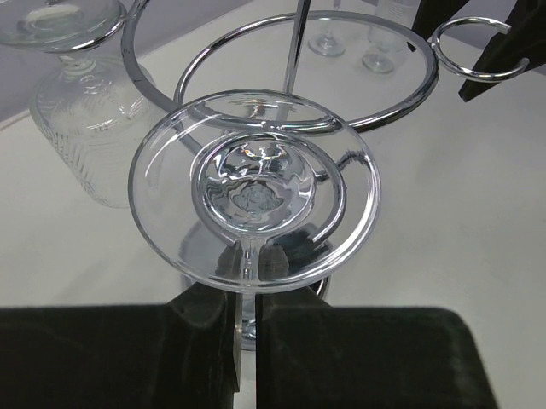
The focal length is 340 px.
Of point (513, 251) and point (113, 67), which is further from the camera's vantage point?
point (513, 251)

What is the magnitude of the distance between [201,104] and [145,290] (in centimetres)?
25.0

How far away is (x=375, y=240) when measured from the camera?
37.4 centimetres

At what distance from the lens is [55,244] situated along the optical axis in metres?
0.331

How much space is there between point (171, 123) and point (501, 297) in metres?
0.382

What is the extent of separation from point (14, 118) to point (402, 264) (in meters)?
0.506

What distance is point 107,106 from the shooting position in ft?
0.578

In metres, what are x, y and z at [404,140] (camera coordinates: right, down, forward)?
(0.186, -0.099, 0.479)

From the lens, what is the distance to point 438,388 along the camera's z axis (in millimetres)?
29

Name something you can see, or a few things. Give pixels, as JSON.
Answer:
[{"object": "wine glass", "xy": [254, 191]}]

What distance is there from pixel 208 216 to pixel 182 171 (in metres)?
0.018

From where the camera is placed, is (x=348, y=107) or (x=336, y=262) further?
(x=348, y=107)

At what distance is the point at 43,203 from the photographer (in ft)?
1.168

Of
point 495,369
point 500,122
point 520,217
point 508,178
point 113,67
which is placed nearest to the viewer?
point 113,67

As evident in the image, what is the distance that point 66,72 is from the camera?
165 millimetres

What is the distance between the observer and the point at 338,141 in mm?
114

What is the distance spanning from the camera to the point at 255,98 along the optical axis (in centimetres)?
11.5

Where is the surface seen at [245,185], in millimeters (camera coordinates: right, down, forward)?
(-10, -8, 114)
